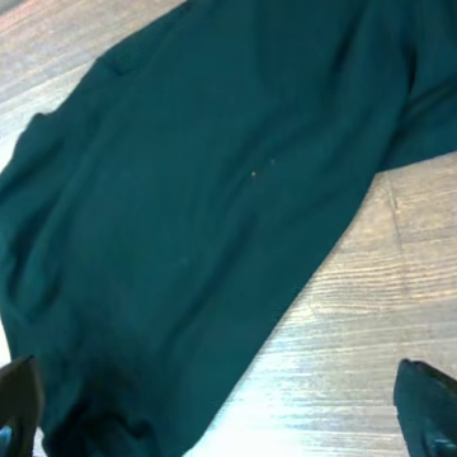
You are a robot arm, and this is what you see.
(1) Quick one: fingertip distance to the black fabric at pixel x=178, y=189?
Solution: 28.9cm
